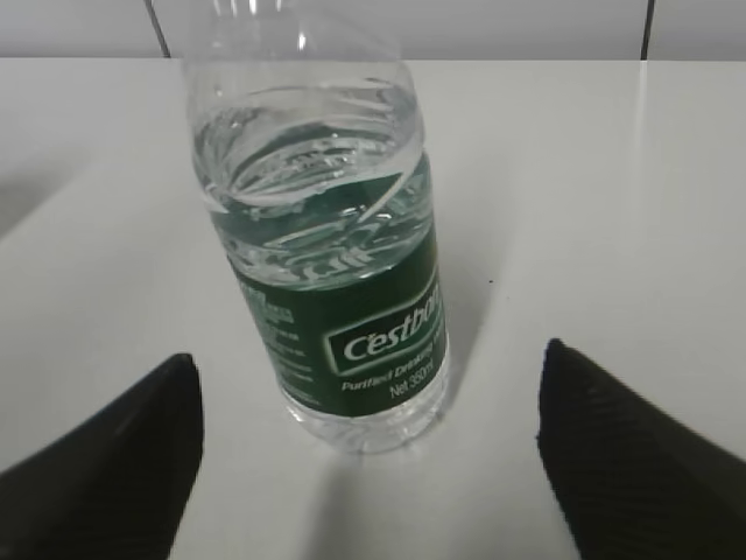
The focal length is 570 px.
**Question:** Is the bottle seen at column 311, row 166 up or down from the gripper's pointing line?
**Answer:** up

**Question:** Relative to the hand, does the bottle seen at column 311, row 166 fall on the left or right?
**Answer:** left

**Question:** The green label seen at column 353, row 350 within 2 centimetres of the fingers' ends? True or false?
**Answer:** false

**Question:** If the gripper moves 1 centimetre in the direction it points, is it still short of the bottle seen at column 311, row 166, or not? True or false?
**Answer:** true

